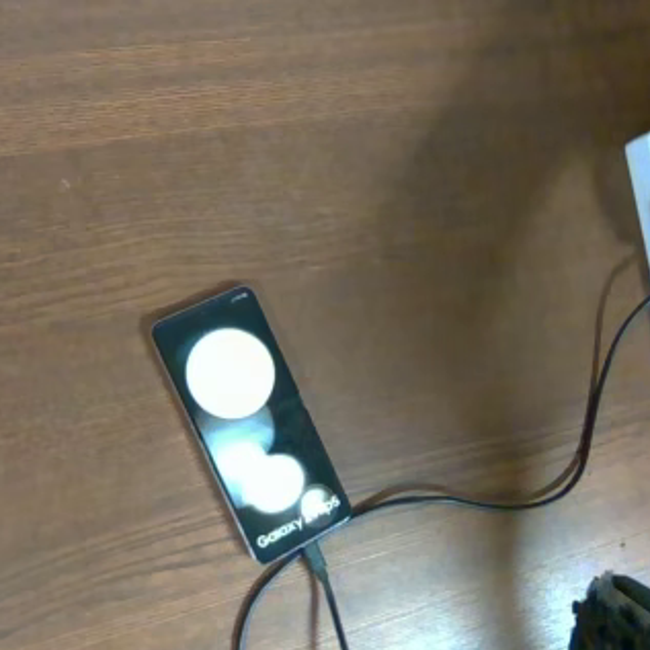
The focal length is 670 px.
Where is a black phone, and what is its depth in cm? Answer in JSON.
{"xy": [230, 378], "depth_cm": 41.6}
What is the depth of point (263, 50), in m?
0.447
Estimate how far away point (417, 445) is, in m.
0.461
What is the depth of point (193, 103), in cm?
43.0
